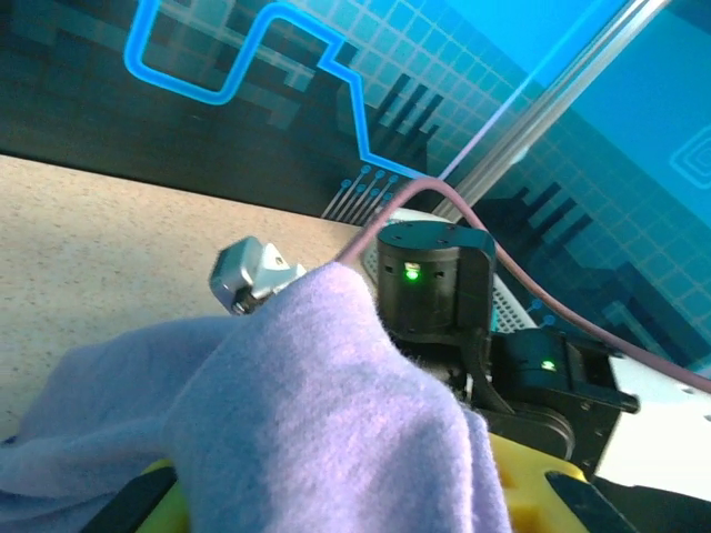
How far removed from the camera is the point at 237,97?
0.563m

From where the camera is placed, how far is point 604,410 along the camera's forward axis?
225 millimetres

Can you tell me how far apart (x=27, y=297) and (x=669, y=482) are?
0.511 meters

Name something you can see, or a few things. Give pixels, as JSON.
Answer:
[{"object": "fabric", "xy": [312, 412]}]

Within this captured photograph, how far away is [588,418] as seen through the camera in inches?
9.02

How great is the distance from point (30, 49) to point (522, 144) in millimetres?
770

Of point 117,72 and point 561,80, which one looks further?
point 561,80

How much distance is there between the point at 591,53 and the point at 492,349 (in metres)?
0.697

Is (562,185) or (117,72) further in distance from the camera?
(562,185)

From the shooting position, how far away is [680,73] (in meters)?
0.670

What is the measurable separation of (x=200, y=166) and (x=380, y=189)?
340mm

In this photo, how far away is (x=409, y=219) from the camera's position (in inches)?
31.23

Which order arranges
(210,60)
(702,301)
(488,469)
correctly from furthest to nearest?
(702,301)
(210,60)
(488,469)

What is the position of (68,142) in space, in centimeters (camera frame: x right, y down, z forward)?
(-34.5, -14.8, 51.4)

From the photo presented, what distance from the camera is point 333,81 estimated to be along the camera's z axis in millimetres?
607

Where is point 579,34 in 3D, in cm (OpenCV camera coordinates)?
(38.0, -39.2, 72.6)

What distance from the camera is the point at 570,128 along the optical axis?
30.98 inches

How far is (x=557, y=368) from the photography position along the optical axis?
24.8 cm
